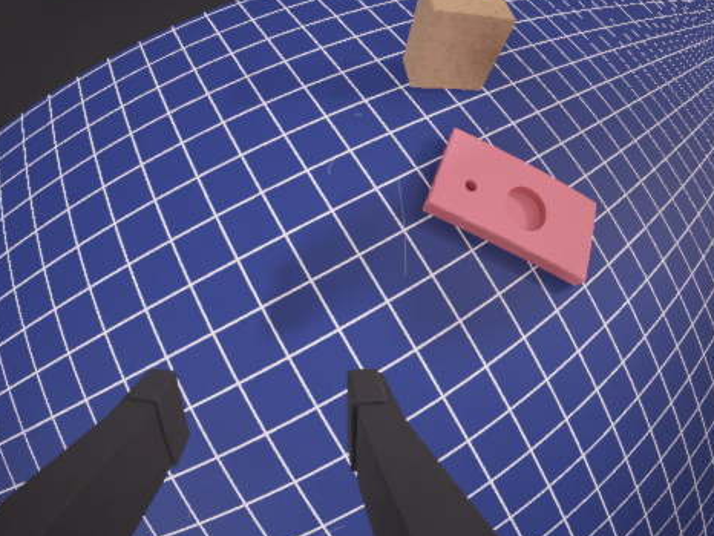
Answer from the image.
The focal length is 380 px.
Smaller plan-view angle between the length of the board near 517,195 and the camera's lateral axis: 23°
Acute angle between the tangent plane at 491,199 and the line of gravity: 90°
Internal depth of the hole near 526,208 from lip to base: 0.006 metres
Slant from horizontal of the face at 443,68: 90°
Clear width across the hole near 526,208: 0.023 metres
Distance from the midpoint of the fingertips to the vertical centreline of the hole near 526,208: 0.136 metres
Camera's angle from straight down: 16°
